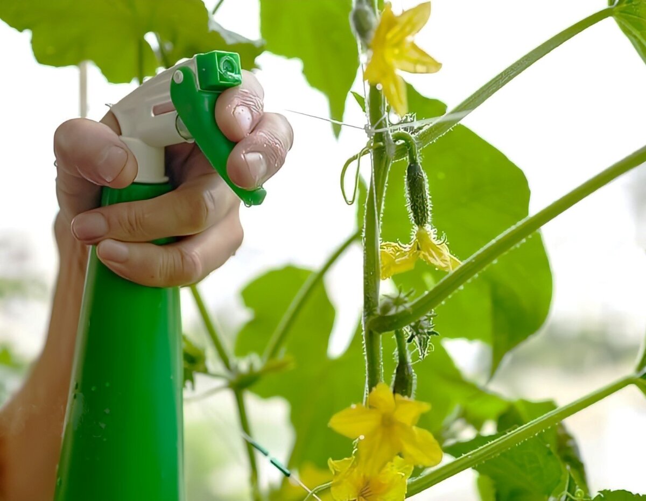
**What would a ruler say the green trigger lever is, lengthwise?**
0.067 metres.

**How far apart, point to point, are the green trigger lever @ (203, 111) and the plant stem @ (372, 245)?**
0.098 metres.

**Range to the hairy stem @ (514, 436)?**
0.520 metres.

